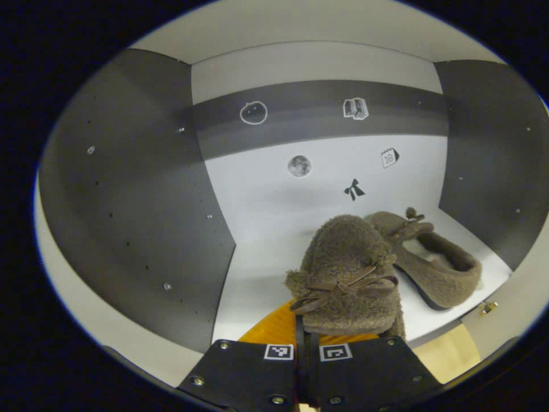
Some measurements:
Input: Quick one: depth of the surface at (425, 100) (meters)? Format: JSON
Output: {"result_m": 0.268}
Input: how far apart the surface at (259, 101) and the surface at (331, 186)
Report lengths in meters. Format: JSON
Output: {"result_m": 0.284}
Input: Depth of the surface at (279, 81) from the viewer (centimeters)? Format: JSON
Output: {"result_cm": 31.6}
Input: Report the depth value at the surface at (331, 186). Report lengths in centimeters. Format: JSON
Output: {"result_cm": 42.1}
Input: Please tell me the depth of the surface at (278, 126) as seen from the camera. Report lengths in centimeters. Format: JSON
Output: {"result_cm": 36.8}
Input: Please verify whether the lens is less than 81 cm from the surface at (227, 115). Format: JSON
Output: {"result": true}
